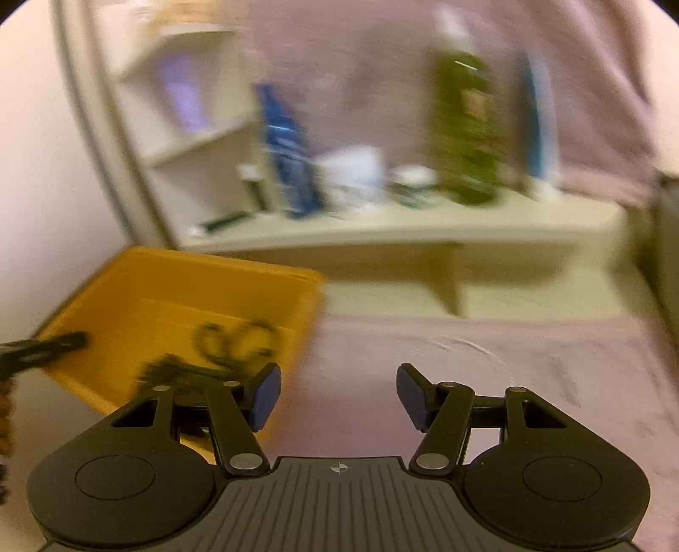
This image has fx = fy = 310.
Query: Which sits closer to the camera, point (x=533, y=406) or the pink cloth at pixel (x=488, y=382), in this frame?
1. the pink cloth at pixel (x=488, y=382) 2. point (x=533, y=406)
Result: 2
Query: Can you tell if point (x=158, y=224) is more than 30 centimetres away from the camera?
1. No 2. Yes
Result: 2
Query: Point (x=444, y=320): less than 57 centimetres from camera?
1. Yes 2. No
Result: 1
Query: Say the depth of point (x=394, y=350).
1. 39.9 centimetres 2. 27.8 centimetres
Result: 2
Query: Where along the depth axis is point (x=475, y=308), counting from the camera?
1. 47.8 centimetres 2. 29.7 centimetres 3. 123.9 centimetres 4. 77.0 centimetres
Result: 2
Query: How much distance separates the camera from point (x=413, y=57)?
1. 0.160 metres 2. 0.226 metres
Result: 2
